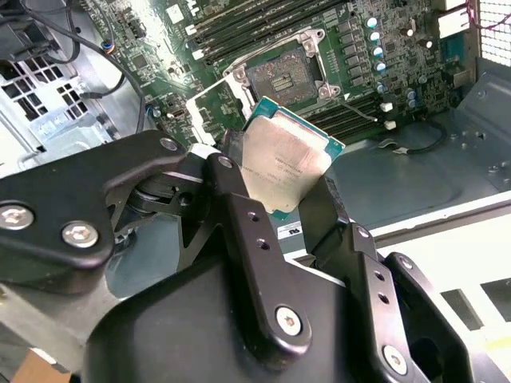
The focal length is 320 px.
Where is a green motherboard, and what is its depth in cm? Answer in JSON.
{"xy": [204, 59], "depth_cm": 30.0}
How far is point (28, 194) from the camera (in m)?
0.063
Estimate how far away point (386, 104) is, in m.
0.306
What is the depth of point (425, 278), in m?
0.109
